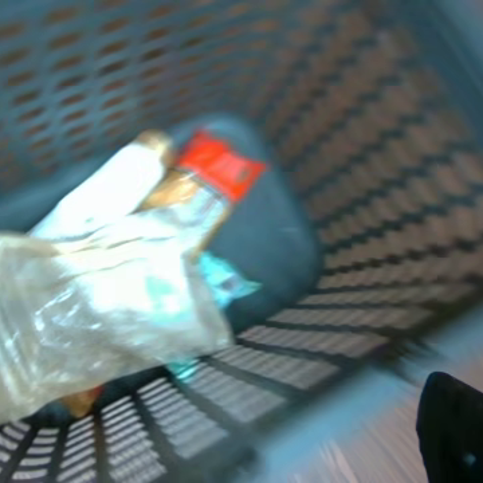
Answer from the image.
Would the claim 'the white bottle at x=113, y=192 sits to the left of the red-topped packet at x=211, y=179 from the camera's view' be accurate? Yes.
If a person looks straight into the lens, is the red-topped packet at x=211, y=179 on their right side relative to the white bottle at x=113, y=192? No.
